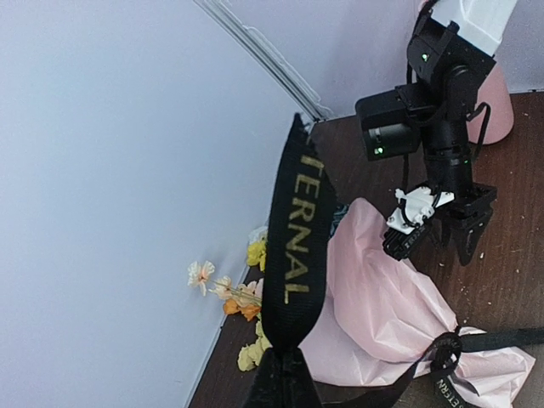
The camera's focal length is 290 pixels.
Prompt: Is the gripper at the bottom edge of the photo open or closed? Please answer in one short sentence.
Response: The gripper is closed.

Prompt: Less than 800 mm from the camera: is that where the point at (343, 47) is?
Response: yes

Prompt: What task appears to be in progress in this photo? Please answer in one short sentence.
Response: A black ribbon appears to be being tied around a bouquet in pink wrapping.

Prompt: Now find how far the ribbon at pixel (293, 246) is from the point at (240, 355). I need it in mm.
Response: 539 mm

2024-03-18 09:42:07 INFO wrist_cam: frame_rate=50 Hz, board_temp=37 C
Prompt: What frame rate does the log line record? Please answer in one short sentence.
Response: The recorded frame rate is 50 Hz.

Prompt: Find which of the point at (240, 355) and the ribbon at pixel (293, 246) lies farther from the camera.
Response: the point at (240, 355)

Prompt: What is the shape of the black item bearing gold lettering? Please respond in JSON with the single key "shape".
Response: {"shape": "long flat strip"}

